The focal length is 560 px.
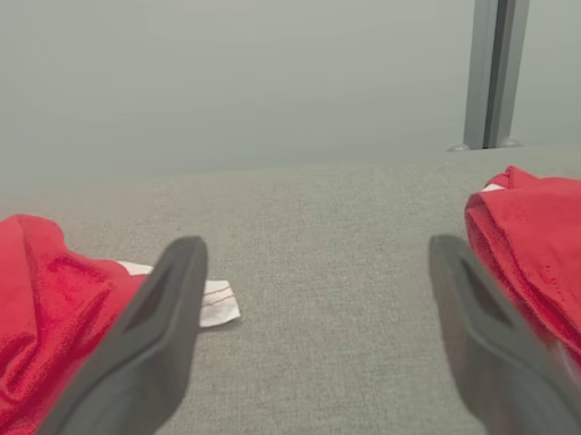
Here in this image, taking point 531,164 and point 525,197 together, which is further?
point 531,164

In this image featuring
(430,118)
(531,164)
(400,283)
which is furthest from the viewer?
(430,118)

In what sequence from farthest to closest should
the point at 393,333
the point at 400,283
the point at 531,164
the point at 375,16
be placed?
the point at 375,16 → the point at 531,164 → the point at 400,283 → the point at 393,333

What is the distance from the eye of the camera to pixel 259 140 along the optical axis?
2.524ft

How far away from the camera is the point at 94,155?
0.783 metres

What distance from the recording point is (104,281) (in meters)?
0.298

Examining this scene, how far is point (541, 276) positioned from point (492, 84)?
1.892ft

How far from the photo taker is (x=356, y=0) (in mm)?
677

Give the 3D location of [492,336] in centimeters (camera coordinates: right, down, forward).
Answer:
(2.9, 1.7, 7.9)

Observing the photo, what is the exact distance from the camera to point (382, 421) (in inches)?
8.70

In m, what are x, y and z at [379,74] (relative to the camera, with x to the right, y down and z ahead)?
(0.116, -0.187, 0.722)

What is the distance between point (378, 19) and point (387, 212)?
40.6 cm

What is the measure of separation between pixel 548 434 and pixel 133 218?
1.180ft

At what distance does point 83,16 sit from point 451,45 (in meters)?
0.458

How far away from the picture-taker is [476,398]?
0.267 ft

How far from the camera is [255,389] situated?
0.243 metres

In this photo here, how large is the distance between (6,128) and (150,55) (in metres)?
0.226

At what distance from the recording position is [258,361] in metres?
0.257

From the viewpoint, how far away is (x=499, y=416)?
2.92 inches

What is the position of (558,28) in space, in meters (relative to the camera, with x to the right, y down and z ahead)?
(0.345, -0.243, 0.693)

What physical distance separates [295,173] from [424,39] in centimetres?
36.2

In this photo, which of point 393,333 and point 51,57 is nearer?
point 393,333

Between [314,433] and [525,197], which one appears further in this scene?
[525,197]
